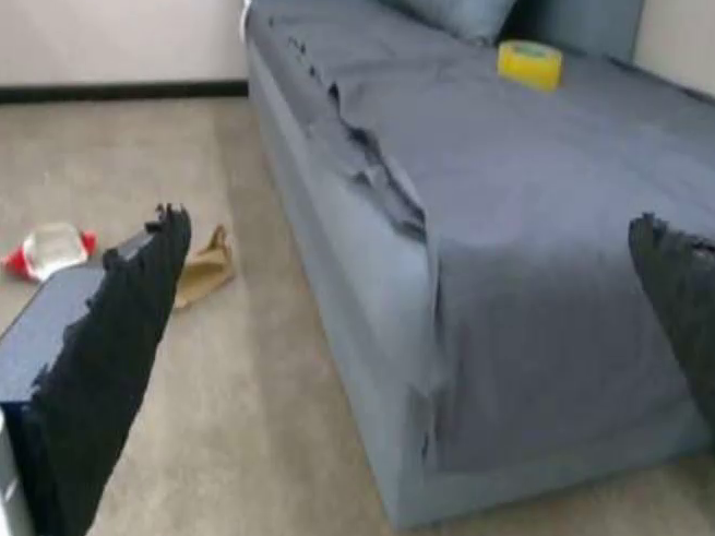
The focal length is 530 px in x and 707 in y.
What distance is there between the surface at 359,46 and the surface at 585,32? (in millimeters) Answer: 525
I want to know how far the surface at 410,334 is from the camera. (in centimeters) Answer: 51.0
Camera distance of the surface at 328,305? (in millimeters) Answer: 852
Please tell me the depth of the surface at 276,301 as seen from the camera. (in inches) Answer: 39.4
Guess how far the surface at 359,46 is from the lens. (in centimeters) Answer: 105.6
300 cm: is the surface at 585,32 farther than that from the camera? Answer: no
